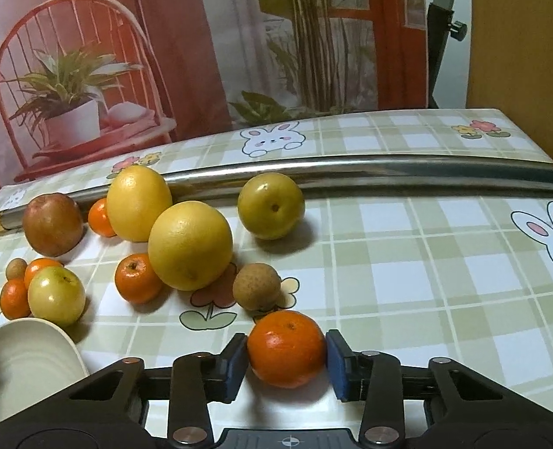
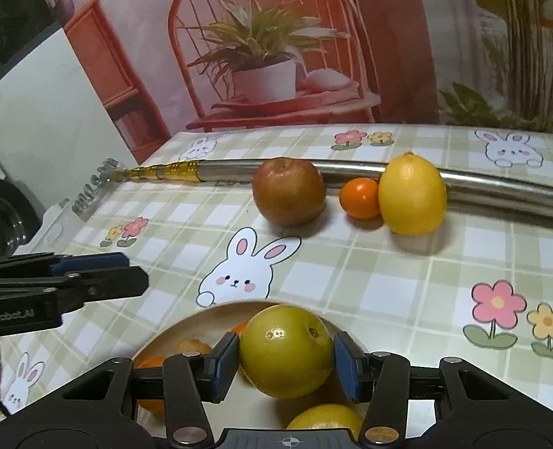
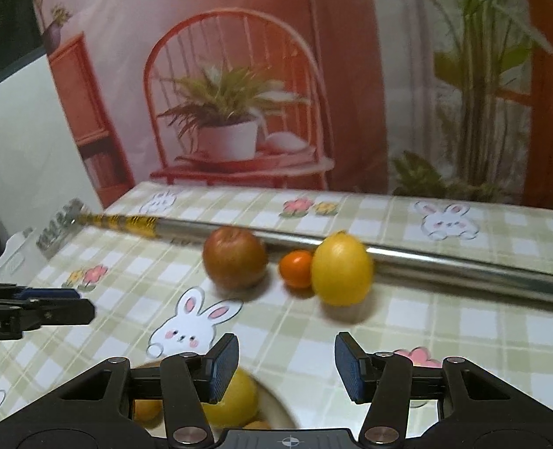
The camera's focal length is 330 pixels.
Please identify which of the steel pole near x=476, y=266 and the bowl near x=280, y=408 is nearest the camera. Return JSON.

{"answer": "bowl"}

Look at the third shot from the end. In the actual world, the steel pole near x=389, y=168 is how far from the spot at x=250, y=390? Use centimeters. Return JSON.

{"answer_cm": 19.5}

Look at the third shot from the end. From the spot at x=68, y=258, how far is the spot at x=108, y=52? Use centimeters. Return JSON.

{"answer_cm": 45.3}

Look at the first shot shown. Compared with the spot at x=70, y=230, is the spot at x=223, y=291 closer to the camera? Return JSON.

{"answer": true}

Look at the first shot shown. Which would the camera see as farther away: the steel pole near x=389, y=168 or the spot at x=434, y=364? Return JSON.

{"answer": "steel pole near x=389, y=168"}

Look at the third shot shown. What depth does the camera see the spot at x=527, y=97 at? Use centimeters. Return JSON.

{"answer_cm": 43.4}

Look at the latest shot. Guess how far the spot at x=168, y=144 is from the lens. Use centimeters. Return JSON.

{"answer_cm": 76.9}

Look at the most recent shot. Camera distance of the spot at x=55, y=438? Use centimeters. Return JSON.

{"answer_cm": 4.4}

